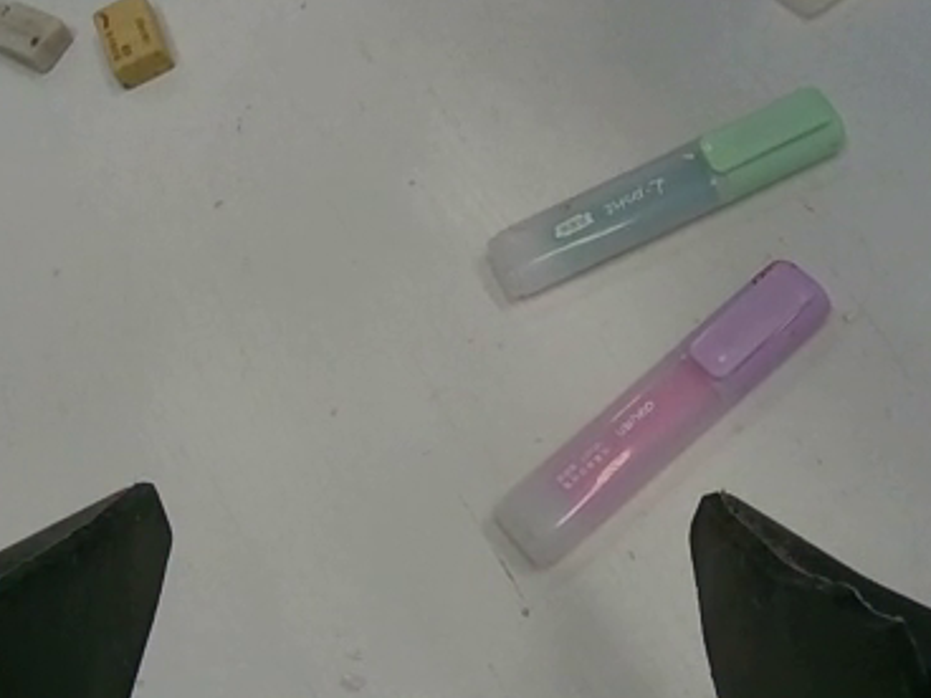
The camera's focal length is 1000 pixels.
Moving a pointer leftward across the image, is the green highlighter @ (798, 132) reached after the purple highlighter @ (560, 504)? -> no
If this photo were mirrored left-to-right, would the green highlighter @ (798, 132) appear on the left or right of the purple highlighter @ (560, 504)? -> left
